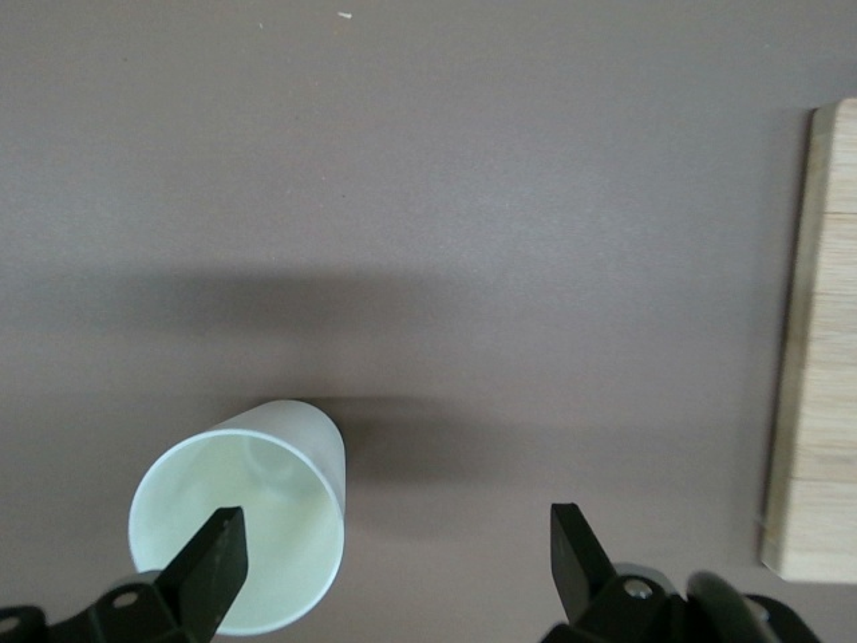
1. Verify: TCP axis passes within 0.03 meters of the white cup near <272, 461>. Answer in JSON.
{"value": false}
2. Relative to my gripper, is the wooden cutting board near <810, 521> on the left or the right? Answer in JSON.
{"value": "right"}
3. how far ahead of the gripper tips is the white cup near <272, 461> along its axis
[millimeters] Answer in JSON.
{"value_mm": 94}
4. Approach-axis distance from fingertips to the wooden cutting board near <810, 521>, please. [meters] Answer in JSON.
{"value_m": 0.087}
